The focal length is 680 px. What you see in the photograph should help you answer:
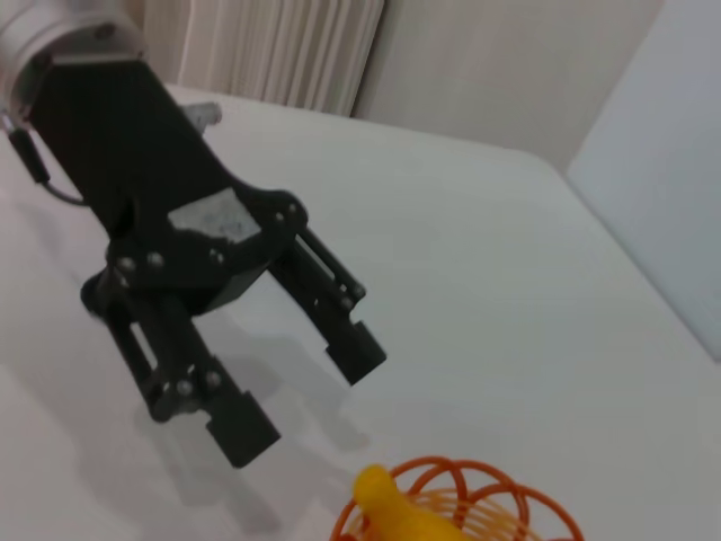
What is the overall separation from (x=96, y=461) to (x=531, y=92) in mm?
1138

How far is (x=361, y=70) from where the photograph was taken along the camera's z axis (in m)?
2.240

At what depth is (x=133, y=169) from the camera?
0.249 meters

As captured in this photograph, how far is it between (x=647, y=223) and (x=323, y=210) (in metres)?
0.291

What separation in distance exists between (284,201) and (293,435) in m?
0.122

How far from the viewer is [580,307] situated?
19.51 inches

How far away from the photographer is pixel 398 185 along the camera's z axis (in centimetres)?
55.8

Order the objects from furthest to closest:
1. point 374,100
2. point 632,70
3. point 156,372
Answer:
point 374,100, point 632,70, point 156,372

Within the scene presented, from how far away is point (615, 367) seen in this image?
1.476 feet

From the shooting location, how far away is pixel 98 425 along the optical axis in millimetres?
299

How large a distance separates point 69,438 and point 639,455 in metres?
0.298

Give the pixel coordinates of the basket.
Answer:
(497, 514)

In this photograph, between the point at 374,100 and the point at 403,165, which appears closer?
the point at 403,165

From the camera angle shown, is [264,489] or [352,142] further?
[352,142]

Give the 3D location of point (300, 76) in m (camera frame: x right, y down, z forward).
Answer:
(-0.207, -0.605, 2.115)

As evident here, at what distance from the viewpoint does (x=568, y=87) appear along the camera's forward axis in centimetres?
115.0

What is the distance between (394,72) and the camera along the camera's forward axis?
2.008m

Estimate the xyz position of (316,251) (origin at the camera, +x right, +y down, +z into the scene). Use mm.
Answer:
(-20, -8, 268)
